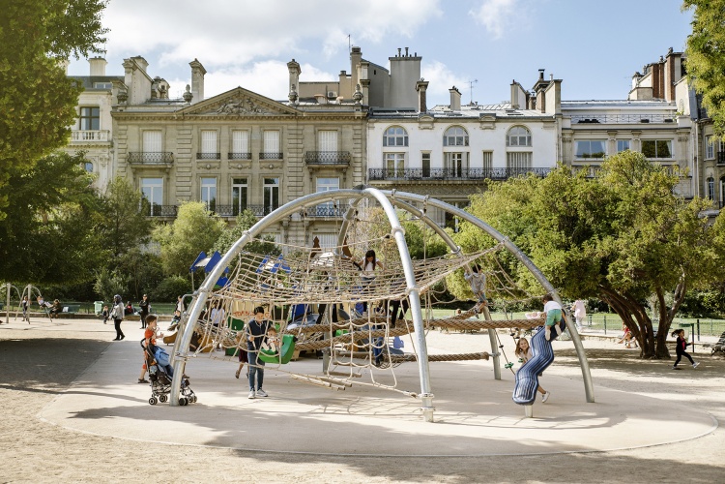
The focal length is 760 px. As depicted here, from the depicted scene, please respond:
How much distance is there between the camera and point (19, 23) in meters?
14.9

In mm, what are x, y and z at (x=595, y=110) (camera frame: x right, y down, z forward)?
(18085, -10147, 58938)

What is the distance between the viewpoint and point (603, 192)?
24312 mm

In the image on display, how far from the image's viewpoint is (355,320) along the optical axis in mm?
15898

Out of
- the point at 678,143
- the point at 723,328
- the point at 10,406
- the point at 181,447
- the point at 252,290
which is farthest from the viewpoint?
the point at 678,143

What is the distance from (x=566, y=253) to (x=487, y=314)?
5.67 metres

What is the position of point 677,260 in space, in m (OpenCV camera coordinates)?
(9.24, 0.55, 22.34)

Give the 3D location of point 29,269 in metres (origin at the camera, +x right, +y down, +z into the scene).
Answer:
(-11.41, 0.94, 26.06)

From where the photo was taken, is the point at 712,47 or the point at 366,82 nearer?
the point at 712,47

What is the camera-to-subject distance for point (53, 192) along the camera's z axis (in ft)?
86.0

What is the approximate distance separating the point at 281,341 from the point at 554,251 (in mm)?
9574

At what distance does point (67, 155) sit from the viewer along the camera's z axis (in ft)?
88.0

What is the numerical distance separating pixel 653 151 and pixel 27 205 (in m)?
44.1

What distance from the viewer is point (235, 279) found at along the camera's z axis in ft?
52.9

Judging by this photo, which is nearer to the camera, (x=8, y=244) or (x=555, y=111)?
(x=8, y=244)

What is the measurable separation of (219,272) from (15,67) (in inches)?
223

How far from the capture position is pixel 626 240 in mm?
22391

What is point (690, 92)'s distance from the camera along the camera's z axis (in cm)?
5550

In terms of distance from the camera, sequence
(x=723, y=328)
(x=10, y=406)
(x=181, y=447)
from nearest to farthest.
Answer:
(x=181, y=447) < (x=10, y=406) < (x=723, y=328)

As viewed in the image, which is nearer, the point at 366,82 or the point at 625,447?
the point at 625,447

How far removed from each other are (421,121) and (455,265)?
4249cm

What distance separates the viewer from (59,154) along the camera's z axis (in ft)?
87.9

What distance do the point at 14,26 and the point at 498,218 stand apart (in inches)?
683
